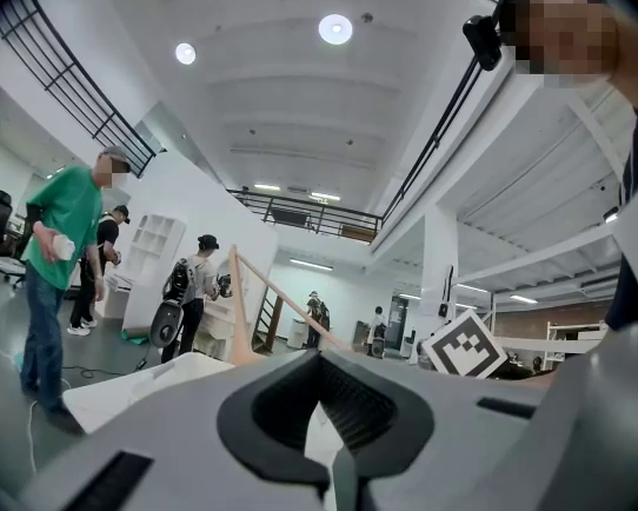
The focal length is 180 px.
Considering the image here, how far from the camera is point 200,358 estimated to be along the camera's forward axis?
0.382m

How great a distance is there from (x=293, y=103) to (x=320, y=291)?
15.455 feet

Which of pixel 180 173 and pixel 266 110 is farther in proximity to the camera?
pixel 266 110

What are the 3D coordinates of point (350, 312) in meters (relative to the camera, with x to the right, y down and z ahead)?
(0.807, 1.473, 4.400)

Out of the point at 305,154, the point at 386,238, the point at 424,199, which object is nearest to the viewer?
the point at 424,199

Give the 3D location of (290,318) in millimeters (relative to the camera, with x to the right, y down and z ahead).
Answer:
(-766, 1664, 4486)

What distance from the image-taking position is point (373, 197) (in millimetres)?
5509

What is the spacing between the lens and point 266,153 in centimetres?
527.4

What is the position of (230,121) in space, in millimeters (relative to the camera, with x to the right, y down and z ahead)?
(-2575, -3940, 4247)

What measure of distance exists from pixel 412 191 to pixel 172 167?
4292 mm

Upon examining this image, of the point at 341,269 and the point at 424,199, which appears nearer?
the point at 424,199

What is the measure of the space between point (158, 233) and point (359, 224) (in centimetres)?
415.6

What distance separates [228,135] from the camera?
4.766 meters

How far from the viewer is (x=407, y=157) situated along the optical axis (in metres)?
3.658

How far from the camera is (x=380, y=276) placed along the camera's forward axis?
4.705 meters

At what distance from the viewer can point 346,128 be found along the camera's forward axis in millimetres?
3878

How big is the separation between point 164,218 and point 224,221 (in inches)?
43.29

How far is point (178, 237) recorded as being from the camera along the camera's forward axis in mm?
2474

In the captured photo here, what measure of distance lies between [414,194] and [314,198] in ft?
15.295

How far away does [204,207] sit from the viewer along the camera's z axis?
2.656 meters

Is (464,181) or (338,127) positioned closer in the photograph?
(464,181)

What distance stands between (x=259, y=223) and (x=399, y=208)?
7.033 feet

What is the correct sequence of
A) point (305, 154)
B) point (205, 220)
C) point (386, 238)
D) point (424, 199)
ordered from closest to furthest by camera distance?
1. point (424, 199)
2. point (205, 220)
3. point (386, 238)
4. point (305, 154)
